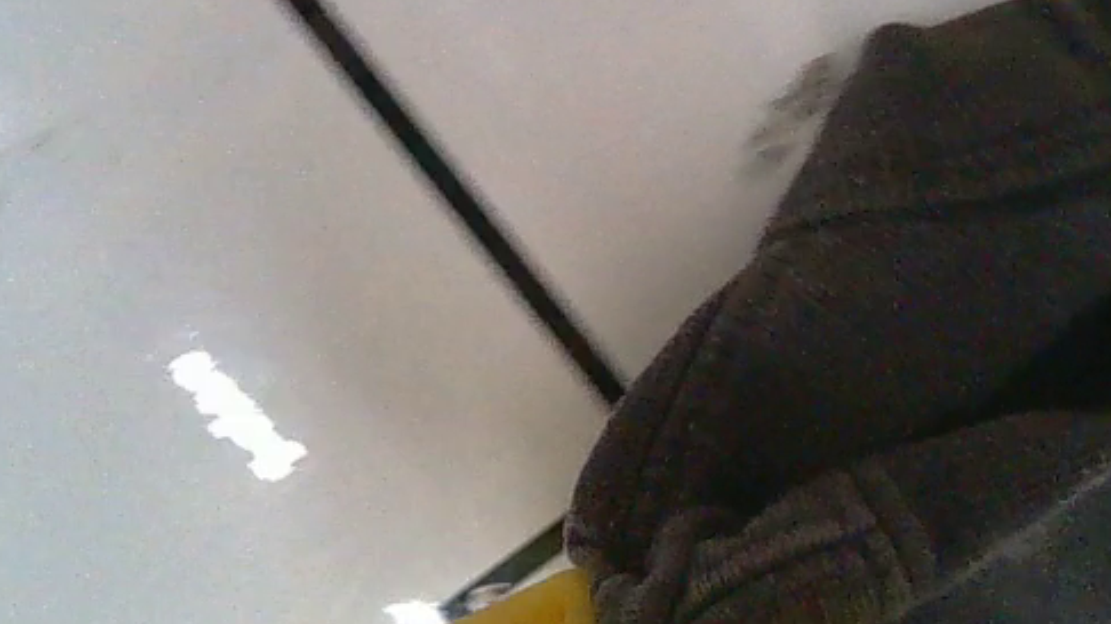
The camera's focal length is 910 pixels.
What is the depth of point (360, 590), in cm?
11.2
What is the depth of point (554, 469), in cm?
11.1
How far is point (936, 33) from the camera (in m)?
0.102
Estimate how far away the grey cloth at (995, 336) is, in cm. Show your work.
Actual size: about 5.5 cm
Edge pixels: (837, 104), (1099, 489)
Size in the image = sqrt((1099 - 837)^2 + (489 - 104)^2) = 466 px
Depth = focal length * actual size / size in the image = 910 * 5.5 / 466 = 10.7 cm
